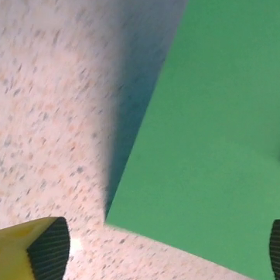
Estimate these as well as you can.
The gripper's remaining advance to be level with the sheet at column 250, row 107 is 11cm.
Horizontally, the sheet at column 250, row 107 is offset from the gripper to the right.
